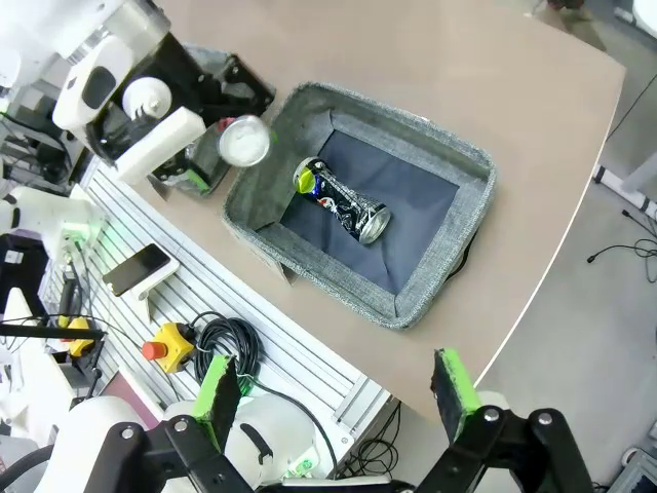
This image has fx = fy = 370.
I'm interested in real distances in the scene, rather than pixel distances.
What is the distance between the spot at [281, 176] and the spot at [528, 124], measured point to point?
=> approx. 0.358 m
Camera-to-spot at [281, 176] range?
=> approx. 0.527 m
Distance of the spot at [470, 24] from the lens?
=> approx. 0.476 m
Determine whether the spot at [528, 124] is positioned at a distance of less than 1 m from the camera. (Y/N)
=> Y
